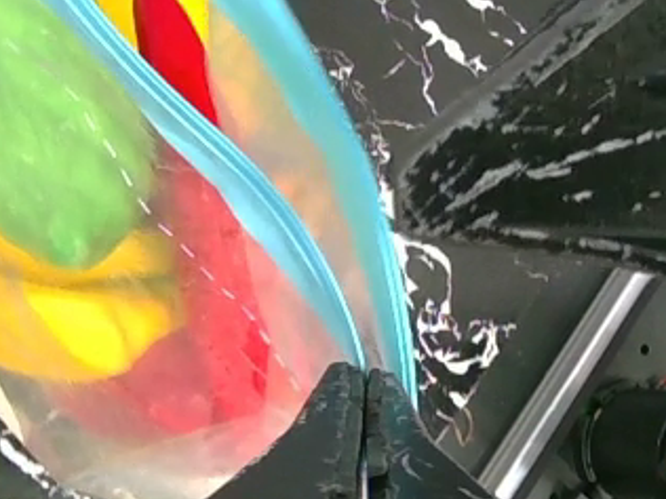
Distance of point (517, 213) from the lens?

9 centimeters.

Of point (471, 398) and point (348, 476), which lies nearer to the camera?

Point (348, 476).

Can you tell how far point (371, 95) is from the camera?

41 centimeters.

